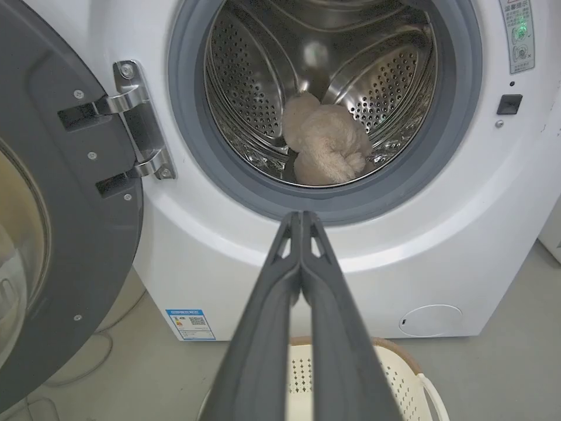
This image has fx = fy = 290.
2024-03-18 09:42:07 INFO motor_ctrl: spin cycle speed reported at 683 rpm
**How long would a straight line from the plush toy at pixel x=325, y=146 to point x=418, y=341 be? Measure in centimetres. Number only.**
44.5

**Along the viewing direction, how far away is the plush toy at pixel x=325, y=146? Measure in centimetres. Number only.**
44.4

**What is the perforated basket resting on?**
The grey floor

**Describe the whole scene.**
A white front-loading washing machine stands on a grey floor with its round door swung open to the left. A fluffy beige item lies in the metal drum, and a light-coloured basket with small holes sits on the floor in front. A dark gripper reaches in from the bottom of the view.

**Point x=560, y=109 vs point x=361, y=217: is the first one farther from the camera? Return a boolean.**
False

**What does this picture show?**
A gripper points toward an open front-loading washing machine with a fluffy beige item inside its drum.

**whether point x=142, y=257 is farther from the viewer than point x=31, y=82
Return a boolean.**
True

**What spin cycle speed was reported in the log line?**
683 rpm

